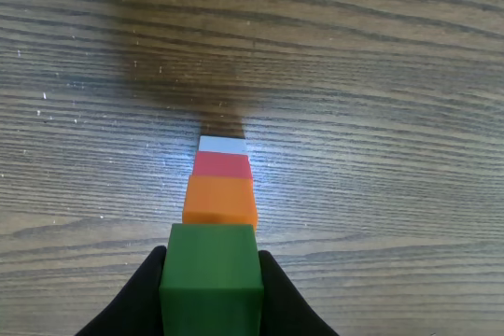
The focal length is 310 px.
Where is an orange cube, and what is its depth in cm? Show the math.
Pixel: (218, 197)
Opposite edges: (186, 198), (255, 204)
Size in pixels = √((255 − 186)² + (204 − 198)²) = 69 px
Physical size ≈ 2.5 cm
Distance from the camera = focal length × physical size / size in pixels = 310 × 2.5 / 69 = 11.2 cm
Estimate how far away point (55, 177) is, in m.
0.186
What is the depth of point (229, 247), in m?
0.087
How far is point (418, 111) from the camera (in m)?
0.164
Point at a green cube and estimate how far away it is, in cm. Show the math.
Pixel: (210, 285)
Opposite edges: (161, 280), (261, 280)
Size in pixels = 261 − 161 = 100 px
Physical size ≈ 2.5 cm
Distance from the camera = focal length × physical size / size in pixels = 310 × 2.5 / 100 = 7.8 cm
